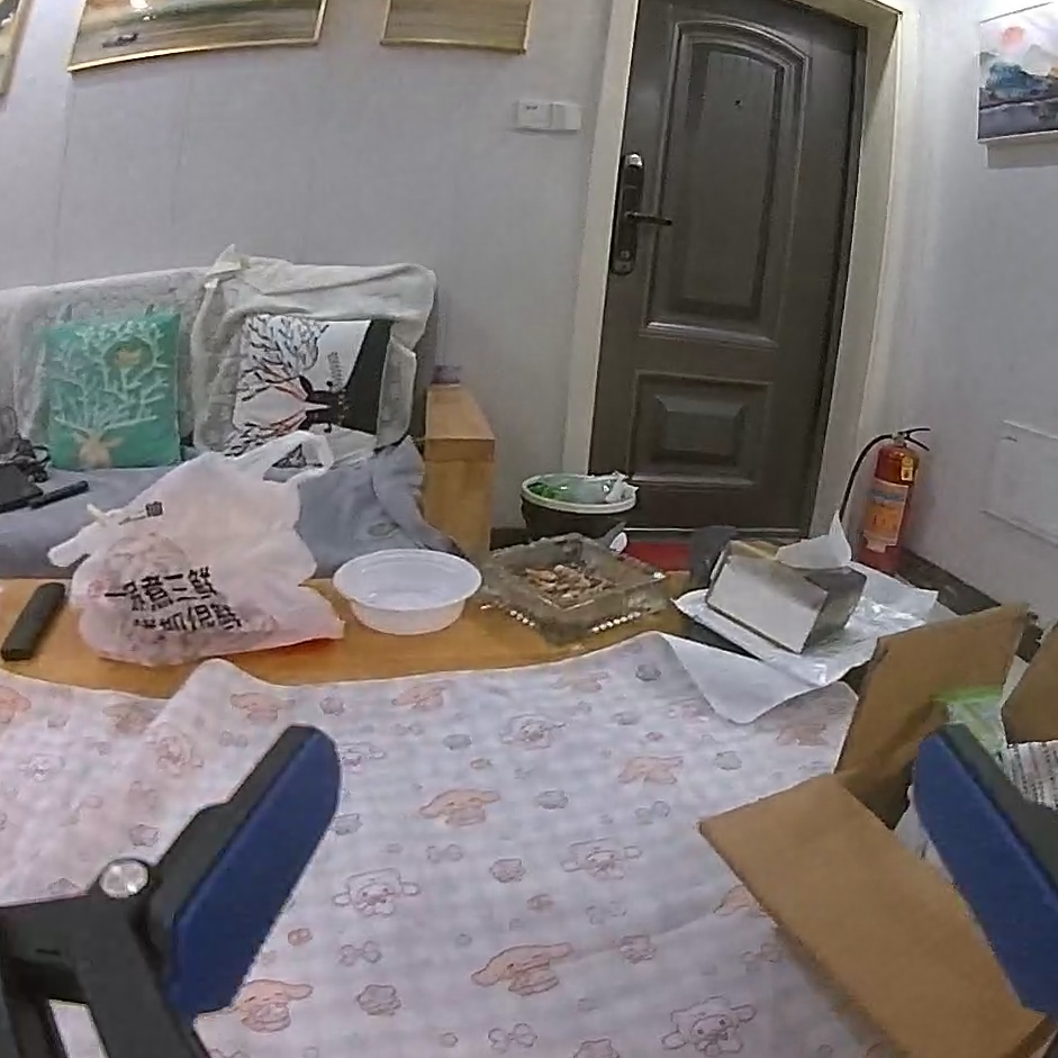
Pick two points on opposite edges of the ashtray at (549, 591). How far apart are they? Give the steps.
True span ≈ 17.4 cm
Opposite edges: (490, 604), (655, 569)
Span in pixels = √((655 − 490)² + (604 − 569)²) = 169 px
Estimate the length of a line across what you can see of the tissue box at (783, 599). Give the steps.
True span ≈ 6.5 cm
Opposite edges: (773, 642), (791, 567)
Span in pixels = √((791 − 773)² + (642 − 567)²) = 77 px
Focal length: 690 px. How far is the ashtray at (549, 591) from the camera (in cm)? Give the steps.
Depth = focal length × true span ÷ span in pixels = 690 × 17.4 ÷ 169 = 71.0 cm
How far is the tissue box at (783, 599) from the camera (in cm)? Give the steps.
Depth = focal length × true span ÷ span in pixels = 690 × 6.5 ÷ 77 = 58.2 cm
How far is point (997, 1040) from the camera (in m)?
0.149
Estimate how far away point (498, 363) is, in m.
1.819
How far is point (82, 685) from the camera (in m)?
0.427
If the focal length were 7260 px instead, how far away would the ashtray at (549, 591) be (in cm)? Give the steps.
Depth = focal length × true span ÷ span in pixels = 7260 × 17.4 ÷ 169 = 747.5 cm
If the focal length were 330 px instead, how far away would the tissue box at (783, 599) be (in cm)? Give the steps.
Depth = focal length × true span ÷ span in pixels = 330 × 6.5 ÷ 77 = 27.9 cm
